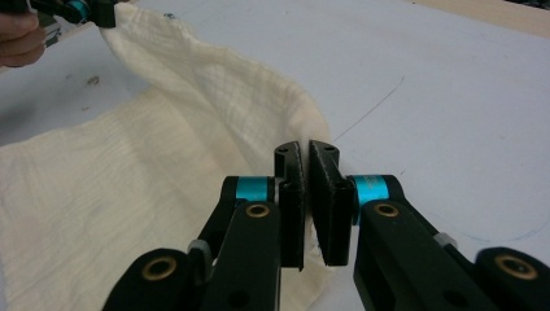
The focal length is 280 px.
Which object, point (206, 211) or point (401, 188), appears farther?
point (206, 211)

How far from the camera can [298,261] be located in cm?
8.2

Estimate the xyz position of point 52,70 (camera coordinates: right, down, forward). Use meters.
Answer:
(-0.316, -0.121, 0.399)

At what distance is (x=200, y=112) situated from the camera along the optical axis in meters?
0.266

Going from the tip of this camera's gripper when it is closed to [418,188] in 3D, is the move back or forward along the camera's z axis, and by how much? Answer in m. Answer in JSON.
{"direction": "forward", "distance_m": 0.074}

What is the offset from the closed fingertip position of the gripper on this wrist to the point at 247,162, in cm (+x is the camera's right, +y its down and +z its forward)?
(-3.0, -0.1, 10.8)

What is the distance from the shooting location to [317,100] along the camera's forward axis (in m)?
0.255

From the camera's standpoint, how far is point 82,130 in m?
0.301

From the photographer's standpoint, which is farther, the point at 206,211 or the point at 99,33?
the point at 99,33

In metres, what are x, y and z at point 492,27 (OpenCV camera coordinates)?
(0.206, -0.121, 0.265)

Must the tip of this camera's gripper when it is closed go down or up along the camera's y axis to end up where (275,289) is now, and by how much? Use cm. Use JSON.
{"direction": "down", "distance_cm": 1.6}

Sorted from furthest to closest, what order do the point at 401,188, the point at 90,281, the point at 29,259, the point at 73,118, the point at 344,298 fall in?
1. the point at 73,118
2. the point at 29,259
3. the point at 90,281
4. the point at 344,298
5. the point at 401,188

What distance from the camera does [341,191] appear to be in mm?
78

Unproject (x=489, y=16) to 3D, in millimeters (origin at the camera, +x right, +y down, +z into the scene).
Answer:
(215, -139, 280)

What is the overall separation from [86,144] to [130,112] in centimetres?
5.4

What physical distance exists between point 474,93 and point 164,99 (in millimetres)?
289

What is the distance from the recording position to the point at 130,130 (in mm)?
284

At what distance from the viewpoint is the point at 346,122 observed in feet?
0.763

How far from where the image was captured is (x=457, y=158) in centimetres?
19.4

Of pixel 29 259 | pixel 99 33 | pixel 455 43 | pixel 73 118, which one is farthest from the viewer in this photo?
pixel 99 33

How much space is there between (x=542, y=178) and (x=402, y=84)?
4.61 inches

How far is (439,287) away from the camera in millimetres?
47

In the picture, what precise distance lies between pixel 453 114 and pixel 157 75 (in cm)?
25.4

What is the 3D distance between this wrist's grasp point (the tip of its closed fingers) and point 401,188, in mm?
42

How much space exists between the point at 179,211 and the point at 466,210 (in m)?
0.195

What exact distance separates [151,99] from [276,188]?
270 mm
